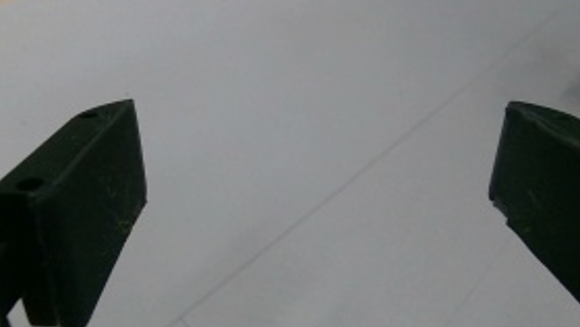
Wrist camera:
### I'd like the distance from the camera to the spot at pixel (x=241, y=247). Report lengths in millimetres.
238 mm

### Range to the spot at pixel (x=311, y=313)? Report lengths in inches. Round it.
9 in

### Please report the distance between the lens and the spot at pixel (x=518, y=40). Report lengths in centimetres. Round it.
43 cm

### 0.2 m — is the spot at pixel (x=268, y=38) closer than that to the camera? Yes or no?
no

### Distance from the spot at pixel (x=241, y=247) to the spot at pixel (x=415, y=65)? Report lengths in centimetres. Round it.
23 cm

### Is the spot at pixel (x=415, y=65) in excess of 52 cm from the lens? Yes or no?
no

